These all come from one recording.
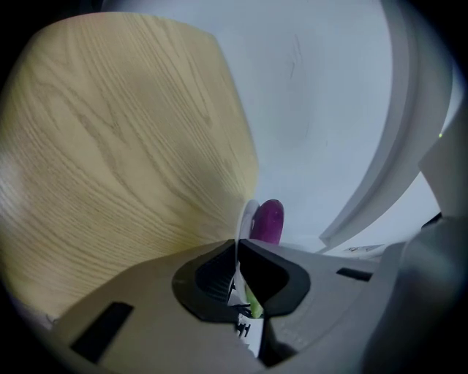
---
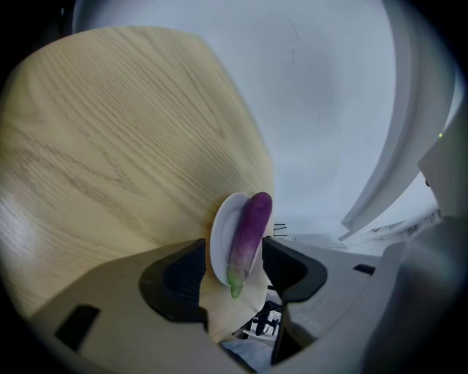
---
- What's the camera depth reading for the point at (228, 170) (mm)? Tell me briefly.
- It's roughly 191 mm from the lens.
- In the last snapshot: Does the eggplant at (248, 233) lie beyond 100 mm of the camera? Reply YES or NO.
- YES
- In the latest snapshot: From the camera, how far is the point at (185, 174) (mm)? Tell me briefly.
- I'd estimate 117 mm.
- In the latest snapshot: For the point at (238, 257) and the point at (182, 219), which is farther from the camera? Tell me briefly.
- That would be the point at (238, 257).
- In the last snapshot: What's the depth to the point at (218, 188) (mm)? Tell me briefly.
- That's 162 mm.
